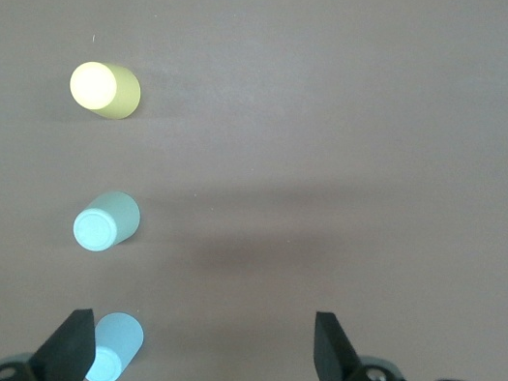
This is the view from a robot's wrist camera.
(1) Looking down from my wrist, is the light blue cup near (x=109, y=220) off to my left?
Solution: yes
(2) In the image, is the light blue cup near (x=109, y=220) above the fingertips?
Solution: yes
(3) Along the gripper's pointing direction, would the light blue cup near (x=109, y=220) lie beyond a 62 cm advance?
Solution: no
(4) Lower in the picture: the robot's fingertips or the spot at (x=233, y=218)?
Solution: the robot's fingertips
